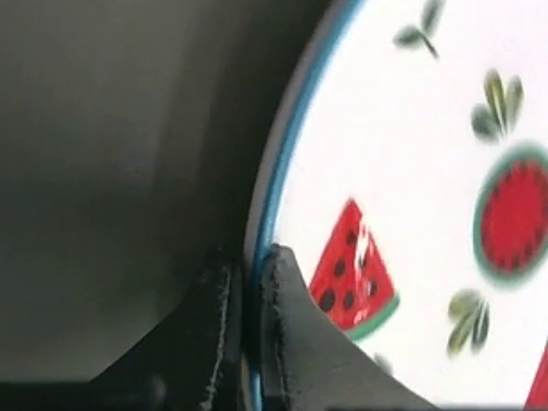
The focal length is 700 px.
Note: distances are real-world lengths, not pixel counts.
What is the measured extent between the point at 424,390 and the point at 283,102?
98 millimetres

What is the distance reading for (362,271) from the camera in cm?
17.3

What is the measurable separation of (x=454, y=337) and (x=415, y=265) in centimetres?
3.0

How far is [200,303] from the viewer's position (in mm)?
111

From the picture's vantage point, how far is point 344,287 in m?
0.170

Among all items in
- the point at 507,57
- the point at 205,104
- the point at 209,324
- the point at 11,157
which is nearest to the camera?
the point at 209,324

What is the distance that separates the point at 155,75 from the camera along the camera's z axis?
136 mm

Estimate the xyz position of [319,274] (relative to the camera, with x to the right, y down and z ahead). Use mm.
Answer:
(10, 16, 164)

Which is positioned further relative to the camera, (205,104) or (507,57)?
(507,57)

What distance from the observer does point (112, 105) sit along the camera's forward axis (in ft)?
0.433

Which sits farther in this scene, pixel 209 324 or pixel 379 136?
pixel 379 136

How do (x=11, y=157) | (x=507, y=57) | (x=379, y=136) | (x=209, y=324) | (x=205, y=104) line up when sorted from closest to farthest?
(x=209, y=324)
(x=11, y=157)
(x=205, y=104)
(x=379, y=136)
(x=507, y=57)

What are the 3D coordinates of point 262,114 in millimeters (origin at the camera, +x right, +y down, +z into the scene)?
(-3, -20, 153)

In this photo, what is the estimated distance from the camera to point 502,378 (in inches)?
8.57

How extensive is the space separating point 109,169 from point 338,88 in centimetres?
5.5

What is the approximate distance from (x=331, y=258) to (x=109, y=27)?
0.074m

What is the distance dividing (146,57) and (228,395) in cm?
7.9

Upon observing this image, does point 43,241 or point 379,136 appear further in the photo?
point 379,136

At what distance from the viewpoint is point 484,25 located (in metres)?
0.180

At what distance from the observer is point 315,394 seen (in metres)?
0.077

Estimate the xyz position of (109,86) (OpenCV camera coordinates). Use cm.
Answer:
(-3.1, -2.3, 13.1)

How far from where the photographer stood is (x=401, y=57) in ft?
0.543

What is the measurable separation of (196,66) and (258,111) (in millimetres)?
19
